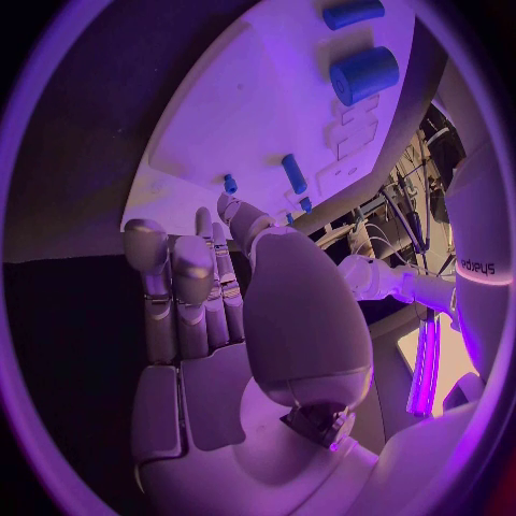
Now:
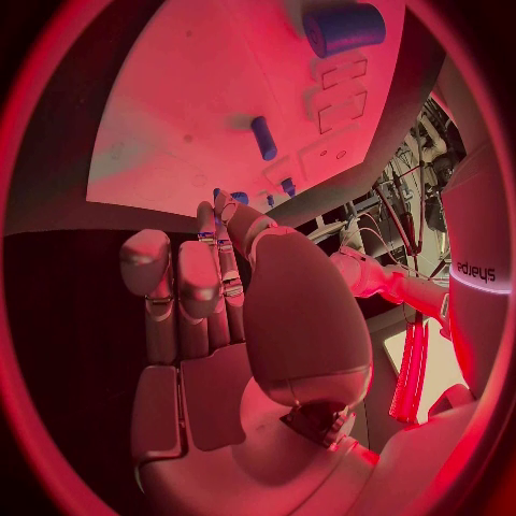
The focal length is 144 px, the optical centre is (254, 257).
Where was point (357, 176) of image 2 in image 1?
[365, 184]
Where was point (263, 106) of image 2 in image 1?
[291, 143]
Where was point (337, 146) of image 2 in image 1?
[349, 165]
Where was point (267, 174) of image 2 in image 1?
[287, 196]
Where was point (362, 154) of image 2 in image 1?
[371, 166]
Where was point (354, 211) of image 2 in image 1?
[361, 213]
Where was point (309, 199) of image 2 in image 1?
[321, 210]
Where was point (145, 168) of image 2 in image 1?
[181, 201]
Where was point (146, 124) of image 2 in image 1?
[188, 163]
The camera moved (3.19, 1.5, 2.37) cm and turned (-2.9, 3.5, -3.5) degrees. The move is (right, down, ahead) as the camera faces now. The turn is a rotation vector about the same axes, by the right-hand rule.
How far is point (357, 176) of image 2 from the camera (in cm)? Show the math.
Match in image 1: (365, 184)
Lens distortion: too large to triangulate
Estimated depth ~ 36.3 cm
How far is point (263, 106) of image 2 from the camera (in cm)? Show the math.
Match in image 1: (291, 143)
Lens distortion: too large to triangulate
Estimated depth ~ 12.0 cm
